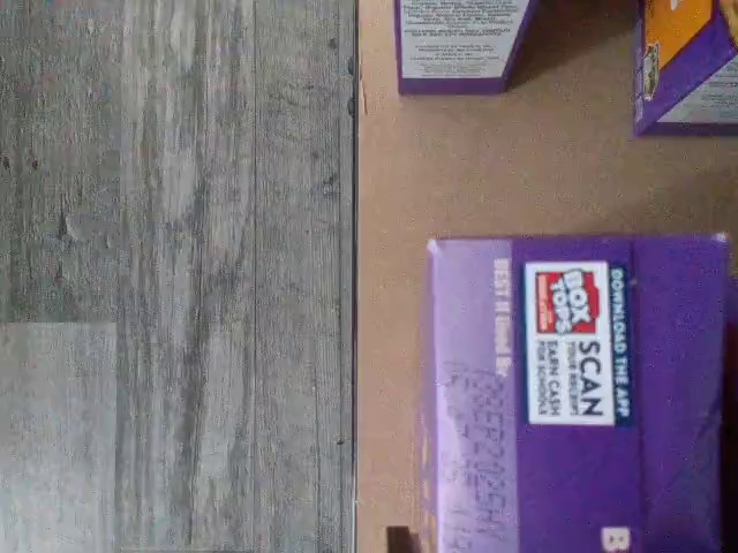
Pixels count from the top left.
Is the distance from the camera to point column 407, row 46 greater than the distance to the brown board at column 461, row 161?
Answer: No.
